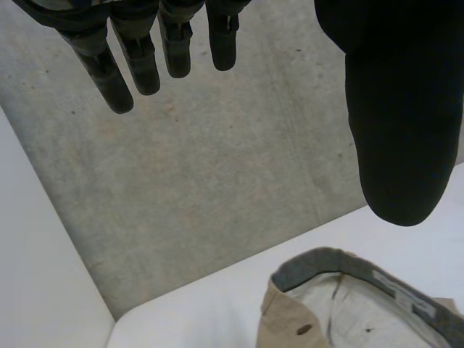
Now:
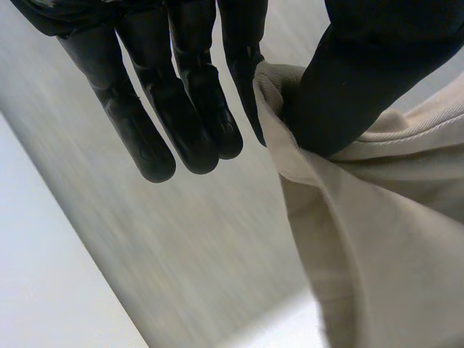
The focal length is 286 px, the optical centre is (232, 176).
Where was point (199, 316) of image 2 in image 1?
[141, 247]
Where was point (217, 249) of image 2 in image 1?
[171, 188]
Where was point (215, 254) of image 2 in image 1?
[168, 193]
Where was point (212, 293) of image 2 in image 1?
[158, 228]
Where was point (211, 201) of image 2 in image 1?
[174, 141]
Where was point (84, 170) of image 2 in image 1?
[36, 74]
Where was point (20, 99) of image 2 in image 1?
out of view
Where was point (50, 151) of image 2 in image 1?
out of view
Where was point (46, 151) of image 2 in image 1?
out of view
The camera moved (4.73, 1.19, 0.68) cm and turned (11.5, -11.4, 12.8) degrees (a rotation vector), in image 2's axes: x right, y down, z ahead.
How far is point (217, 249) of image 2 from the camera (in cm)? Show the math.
In image 1: (171, 188)
Lens distortion: small
With the camera's turn undone = (171, 188) rotated by (-11.5, 11.4, -12.8) degrees = (238, 253)
Disparity in x = 238 − 217 = 21 px
Pixels from centre = 238 − 232 = 6 px
Depth = (focal length × move right − pixels from centre × move ahead) ÷ disparity = (286 × 4.73 − 6 × 0.68) ÷ 21 = (1352.78 − 4.08) ÷ 21 = 1348.7 ÷ 21 = 64.2 cm
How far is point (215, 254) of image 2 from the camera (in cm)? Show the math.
In image 1: (168, 193)
Lens distortion: small
With the camera's turn undone = (168, 193) rotated by (-11.5, 11.4, -12.8) degrees = (236, 259)
Disparity in x = 236 − 215 = 21 px
Pixels from centre = 236 − 232 = 4 px
Depth = (focal length × move right − pixels from centre × move ahead) ÷ disparity = (286 × 4.73 − 4 × 0.68) ÷ 21 = (1352.78 − 2.72) ÷ 21 = 1350.06 ÷ 21 = 64.3 cm
